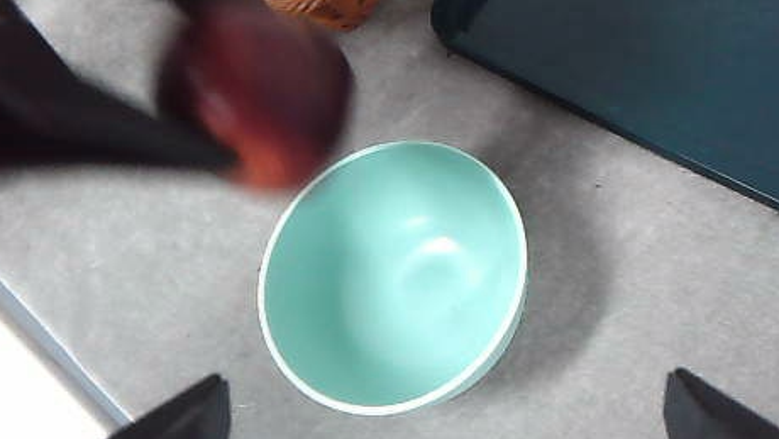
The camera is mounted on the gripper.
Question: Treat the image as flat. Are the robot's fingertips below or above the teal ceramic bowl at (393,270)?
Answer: The robot's fingertips appear below the teal ceramic bowl at (393,270) in the image.

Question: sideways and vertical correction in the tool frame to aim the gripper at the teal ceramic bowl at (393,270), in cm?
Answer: Move the gripper 2.7 centimeters left and 9.1 centimeters down.

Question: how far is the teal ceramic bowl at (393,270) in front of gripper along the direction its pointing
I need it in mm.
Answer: Still 237 millimeters.

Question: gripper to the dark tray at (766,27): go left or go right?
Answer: Right!

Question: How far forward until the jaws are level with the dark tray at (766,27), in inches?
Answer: That'd be 10.7 inches.

